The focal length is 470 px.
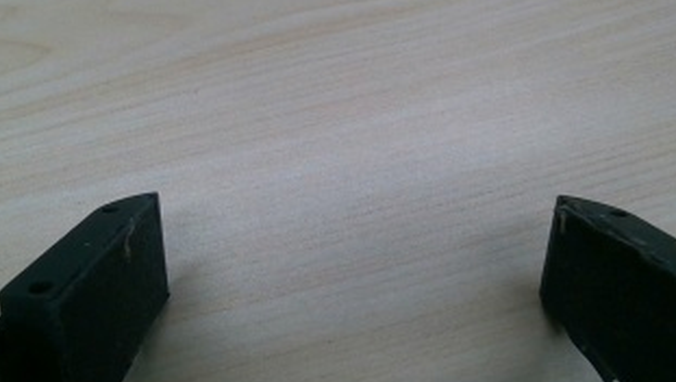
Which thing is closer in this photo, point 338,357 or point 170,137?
point 338,357

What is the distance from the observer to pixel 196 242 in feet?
0.349

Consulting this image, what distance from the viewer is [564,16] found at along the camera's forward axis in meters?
0.145

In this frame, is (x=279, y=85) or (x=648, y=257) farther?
(x=279, y=85)

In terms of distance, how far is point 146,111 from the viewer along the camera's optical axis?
0.124 metres

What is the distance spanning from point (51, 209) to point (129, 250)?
0.049 meters

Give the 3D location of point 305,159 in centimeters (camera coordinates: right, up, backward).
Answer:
(-0.8, 0.8, -11.8)

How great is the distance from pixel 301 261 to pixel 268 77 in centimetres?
5.5

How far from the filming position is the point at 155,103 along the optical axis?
125 millimetres

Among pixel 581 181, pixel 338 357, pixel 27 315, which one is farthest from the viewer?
pixel 581 181

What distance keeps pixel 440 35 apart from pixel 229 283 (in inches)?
3.64

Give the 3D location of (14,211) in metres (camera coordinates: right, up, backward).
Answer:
(-0.078, -0.005, -0.108)

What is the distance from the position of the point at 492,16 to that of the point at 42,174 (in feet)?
0.435

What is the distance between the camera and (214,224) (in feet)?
0.356

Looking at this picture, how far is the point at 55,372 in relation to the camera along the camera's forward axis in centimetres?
6.0

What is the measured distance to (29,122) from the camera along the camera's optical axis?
0.121m

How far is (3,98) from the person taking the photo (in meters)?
0.124

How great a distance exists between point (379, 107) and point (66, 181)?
8.1 cm

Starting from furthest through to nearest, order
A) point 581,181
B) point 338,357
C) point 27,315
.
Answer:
point 581,181 > point 338,357 > point 27,315

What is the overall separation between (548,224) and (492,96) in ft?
0.125

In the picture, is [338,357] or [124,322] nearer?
[124,322]

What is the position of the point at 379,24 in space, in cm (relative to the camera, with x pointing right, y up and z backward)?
(1.2, 4.9, -14.1)

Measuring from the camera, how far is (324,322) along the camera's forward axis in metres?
0.099
